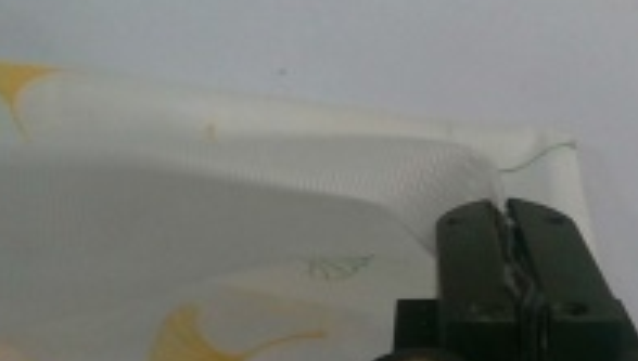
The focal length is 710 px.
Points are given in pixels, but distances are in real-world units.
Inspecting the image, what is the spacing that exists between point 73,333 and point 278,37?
154mm

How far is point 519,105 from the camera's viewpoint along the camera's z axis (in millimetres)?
290

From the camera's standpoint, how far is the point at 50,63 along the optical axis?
345 millimetres

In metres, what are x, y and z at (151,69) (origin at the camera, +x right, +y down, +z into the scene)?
(-0.072, -0.049, 0.333)

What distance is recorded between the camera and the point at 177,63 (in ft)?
1.096

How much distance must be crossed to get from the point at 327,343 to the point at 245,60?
0.468ft

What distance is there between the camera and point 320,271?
26.1 centimetres

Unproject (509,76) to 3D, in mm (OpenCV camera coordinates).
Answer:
(83, -45, 300)

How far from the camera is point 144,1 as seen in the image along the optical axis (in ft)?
1.182

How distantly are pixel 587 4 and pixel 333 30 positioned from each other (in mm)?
118

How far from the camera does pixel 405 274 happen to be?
252mm

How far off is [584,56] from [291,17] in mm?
135

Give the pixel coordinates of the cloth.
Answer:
(242,235)

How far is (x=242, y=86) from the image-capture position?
0.321m

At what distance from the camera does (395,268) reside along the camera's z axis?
254 mm
